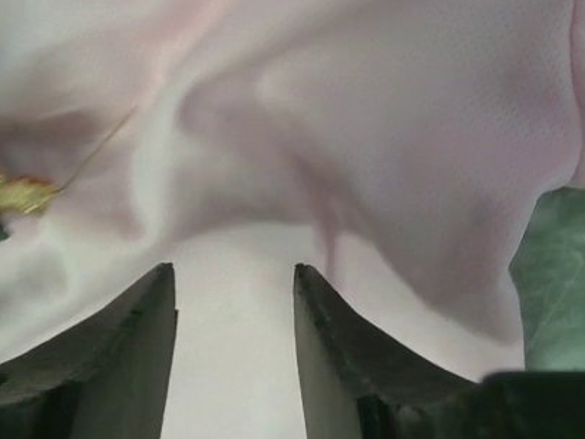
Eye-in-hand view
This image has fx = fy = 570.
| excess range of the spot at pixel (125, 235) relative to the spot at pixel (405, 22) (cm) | 4.9 |
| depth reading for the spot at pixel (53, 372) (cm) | 7.8 |
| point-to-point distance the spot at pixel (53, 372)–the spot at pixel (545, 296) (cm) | 13.4 |
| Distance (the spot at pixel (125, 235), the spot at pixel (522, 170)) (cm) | 11.4 |
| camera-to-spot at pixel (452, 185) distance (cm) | 13.6 |
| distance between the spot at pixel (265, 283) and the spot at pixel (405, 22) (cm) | 8.8 |
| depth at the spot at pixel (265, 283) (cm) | 17.6 |
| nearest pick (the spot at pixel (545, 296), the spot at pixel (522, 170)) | spot at pixel (522, 170) |
